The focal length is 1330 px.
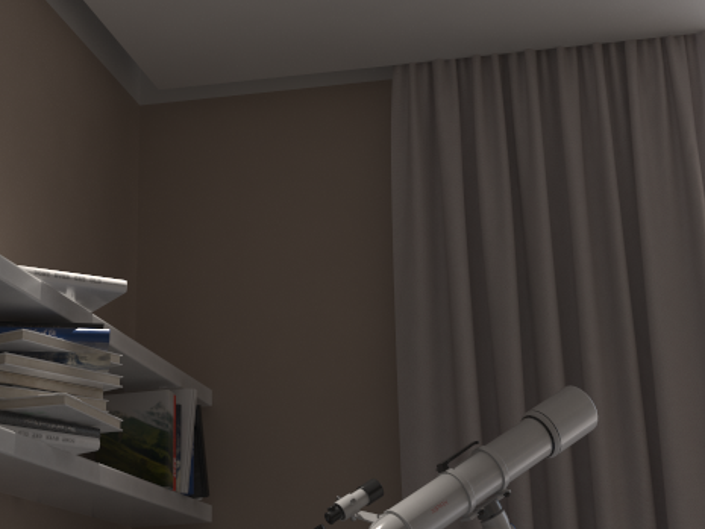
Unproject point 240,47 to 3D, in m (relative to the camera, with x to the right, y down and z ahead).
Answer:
(-0.31, -0.61, 3.81)

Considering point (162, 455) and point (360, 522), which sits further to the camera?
point (360, 522)

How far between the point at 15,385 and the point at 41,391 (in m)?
0.06

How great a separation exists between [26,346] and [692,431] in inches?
66.1

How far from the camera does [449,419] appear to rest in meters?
3.61

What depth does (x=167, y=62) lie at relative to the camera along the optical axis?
389cm

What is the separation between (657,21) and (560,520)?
1414 mm

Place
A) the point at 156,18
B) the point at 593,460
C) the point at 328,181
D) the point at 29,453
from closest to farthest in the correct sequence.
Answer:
the point at 29,453, the point at 593,460, the point at 156,18, the point at 328,181

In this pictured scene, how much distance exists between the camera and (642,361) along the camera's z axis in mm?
3559

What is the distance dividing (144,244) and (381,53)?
906mm

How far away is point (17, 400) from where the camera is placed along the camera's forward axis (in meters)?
2.69

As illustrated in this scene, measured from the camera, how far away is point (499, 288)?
362 centimetres

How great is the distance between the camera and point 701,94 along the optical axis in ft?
12.3

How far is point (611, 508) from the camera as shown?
335 centimetres

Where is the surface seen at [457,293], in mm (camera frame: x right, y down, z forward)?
(287, 79, 3631)

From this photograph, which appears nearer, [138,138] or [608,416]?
[608,416]

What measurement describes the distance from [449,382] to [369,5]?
3.42 feet

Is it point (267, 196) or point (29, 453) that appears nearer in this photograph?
point (29, 453)

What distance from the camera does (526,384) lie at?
360cm

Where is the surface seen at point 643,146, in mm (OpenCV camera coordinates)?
(813, -330, 3670)

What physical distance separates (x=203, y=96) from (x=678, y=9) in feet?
4.78

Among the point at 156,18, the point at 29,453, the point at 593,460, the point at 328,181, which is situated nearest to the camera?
the point at 29,453

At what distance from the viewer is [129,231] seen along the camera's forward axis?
399cm
